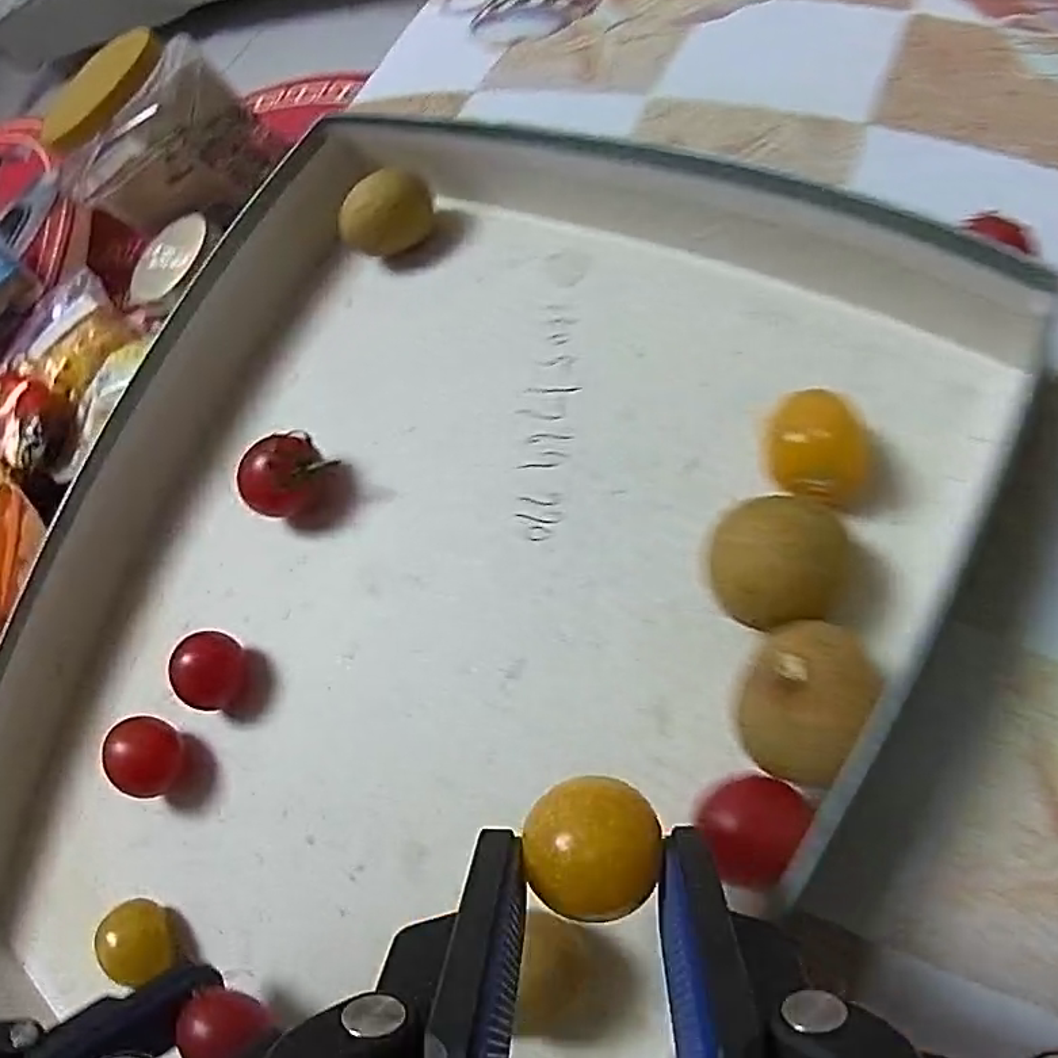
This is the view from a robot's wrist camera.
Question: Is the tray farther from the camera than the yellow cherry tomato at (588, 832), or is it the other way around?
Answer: The tray.

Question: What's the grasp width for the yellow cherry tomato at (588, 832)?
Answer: About 0.8 inches.

